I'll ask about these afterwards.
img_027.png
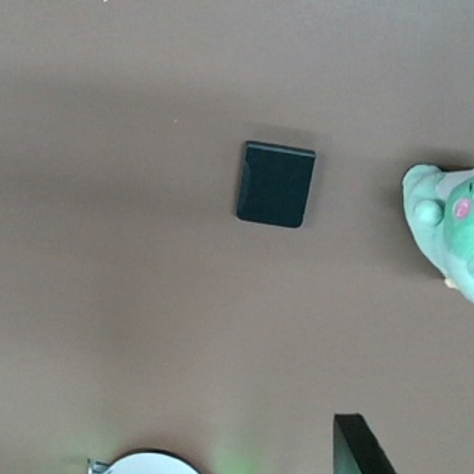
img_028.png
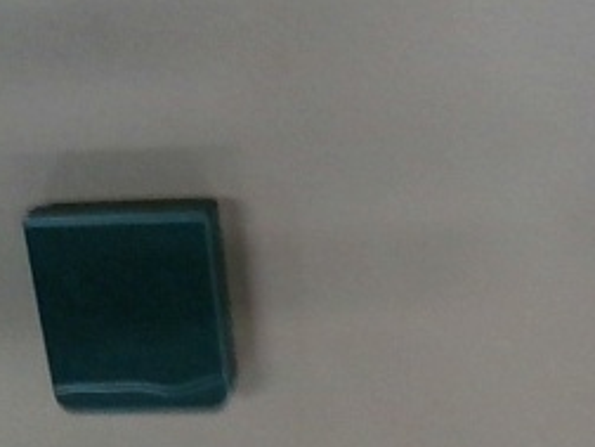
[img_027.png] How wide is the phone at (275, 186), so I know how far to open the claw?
About 75 mm.
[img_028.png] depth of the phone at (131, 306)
About 341 mm.
